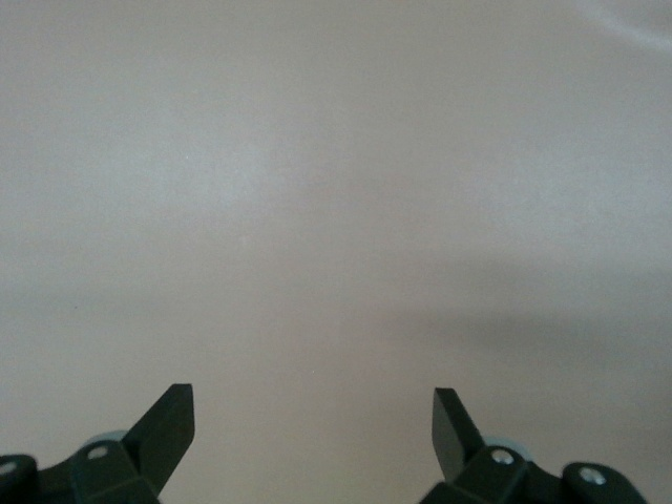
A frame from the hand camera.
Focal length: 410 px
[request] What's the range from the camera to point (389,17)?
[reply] 53.5 cm.
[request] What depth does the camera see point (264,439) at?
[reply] 59.5 cm.
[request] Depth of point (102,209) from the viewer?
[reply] 57.0 cm.
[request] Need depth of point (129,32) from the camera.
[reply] 54.6 cm.
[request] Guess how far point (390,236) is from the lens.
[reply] 56.3 cm.
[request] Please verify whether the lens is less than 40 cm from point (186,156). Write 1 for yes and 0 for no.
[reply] 0
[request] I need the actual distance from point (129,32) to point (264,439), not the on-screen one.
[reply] 60.1 cm.
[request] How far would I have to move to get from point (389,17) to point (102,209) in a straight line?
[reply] 47.3 cm.
